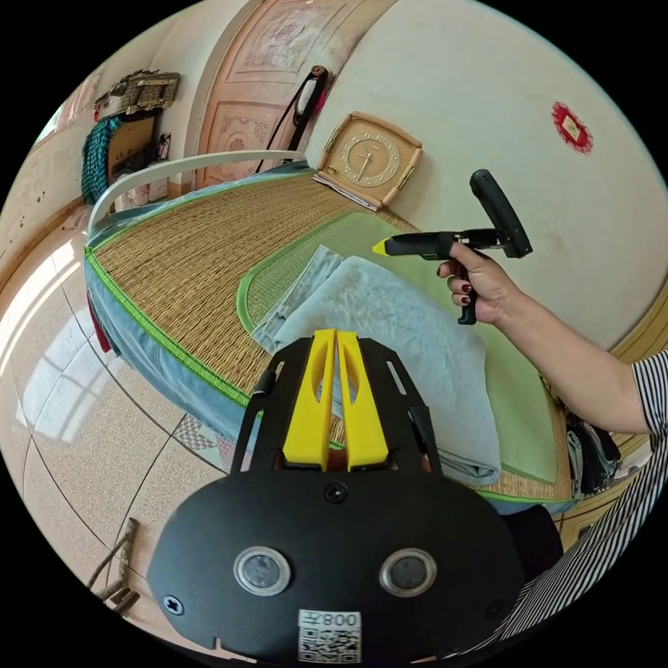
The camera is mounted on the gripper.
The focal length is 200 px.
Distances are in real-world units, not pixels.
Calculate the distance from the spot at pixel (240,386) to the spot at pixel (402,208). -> A straight line from the spot at pixel (240,386) to the spot at pixel (402,208) would be 118.9 cm long.
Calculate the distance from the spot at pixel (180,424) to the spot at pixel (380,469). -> A straight line from the spot at pixel (180,424) to the spot at pixel (380,469) would be 107.8 cm long.
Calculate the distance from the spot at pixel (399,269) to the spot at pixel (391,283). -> A straight line from the spot at pixel (399,269) to the spot at pixel (391,283) would be 24.4 cm long.
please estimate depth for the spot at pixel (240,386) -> The photo places the spot at pixel (240,386) at a depth of 25.5 cm.
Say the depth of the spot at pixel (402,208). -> The distance from the camera to the spot at pixel (402,208) is 99.0 cm.
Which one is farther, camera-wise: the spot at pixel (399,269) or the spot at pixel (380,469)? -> Of the pair the spot at pixel (399,269) and the spot at pixel (380,469), the one farther out is the spot at pixel (399,269).
